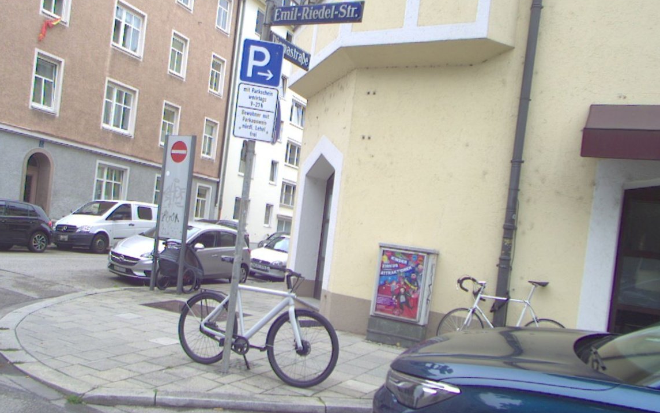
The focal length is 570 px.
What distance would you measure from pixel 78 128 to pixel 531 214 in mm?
20102

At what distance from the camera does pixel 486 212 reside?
25.8 feet

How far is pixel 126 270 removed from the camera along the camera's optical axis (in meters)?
11.9

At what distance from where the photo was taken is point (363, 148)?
28.3 ft

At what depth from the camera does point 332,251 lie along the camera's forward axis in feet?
29.1

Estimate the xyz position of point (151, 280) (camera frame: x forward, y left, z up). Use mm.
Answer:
(11842, 3845, -1517)

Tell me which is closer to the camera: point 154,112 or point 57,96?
point 57,96

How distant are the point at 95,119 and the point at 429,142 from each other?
19188 mm

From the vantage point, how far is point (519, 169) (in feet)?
24.8

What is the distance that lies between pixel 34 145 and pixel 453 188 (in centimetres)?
1833

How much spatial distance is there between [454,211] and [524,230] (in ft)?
3.04

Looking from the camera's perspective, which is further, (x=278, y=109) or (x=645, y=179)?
(x=645, y=179)

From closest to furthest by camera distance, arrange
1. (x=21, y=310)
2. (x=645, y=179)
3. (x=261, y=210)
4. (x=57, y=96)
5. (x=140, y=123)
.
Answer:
(x=645, y=179) → (x=21, y=310) → (x=57, y=96) → (x=140, y=123) → (x=261, y=210)

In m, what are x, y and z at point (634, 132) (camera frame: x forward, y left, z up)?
(6.53, -3.25, 0.75)

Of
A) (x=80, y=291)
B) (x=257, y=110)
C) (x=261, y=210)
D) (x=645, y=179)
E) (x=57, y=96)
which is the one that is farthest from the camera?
(x=261, y=210)

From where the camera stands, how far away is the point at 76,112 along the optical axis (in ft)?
74.1

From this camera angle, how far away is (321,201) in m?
10.8

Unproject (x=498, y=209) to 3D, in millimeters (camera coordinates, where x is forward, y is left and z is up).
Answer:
(7812, -2212, -54)

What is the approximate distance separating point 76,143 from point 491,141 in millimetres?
19193

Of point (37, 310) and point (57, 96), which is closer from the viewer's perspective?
point (37, 310)

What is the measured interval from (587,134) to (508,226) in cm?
147

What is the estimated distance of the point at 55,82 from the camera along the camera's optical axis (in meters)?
21.8

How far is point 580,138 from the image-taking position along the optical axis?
7476mm
